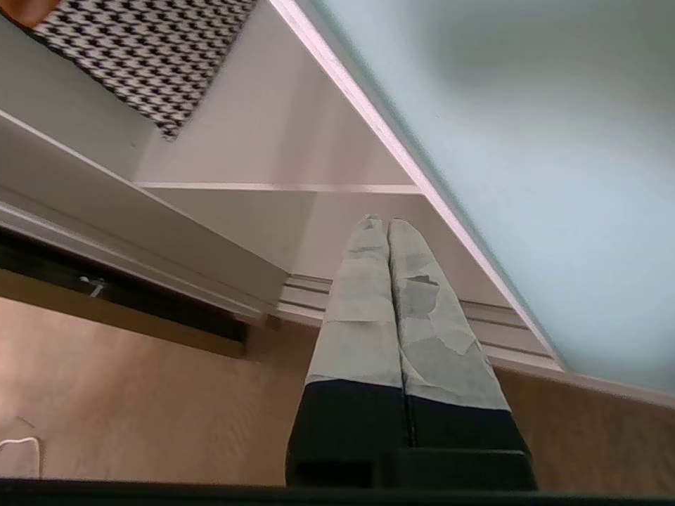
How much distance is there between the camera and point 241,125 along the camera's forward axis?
64.5 cm

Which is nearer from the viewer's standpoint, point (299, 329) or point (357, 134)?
point (357, 134)

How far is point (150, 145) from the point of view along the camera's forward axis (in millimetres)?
764

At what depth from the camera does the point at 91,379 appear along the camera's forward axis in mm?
1496

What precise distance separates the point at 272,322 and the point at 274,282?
11.3 cm

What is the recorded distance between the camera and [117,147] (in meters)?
0.723

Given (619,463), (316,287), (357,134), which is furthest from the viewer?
(316,287)

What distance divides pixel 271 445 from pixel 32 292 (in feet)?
1.949

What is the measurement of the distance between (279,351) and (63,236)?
0.566m

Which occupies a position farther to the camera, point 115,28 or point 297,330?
point 297,330

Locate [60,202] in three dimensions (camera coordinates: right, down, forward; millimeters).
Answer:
(-417, -77, 683)

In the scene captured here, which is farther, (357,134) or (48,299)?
(48,299)

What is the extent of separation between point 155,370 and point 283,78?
103.0cm

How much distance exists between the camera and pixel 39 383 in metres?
1.657

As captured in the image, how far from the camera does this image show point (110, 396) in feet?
4.633

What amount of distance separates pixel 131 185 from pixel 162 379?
75.9 centimetres

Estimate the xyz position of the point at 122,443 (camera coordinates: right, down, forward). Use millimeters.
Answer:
(-620, 549, 1305)

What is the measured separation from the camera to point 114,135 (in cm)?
71.8

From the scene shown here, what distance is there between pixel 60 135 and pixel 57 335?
130.7cm

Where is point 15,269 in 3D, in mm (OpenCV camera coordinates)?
(-573, 30, 808)

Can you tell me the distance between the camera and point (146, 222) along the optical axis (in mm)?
794

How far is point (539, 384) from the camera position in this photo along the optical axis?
31.78 inches

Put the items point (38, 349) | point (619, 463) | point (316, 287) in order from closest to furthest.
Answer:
1. point (619, 463)
2. point (316, 287)
3. point (38, 349)
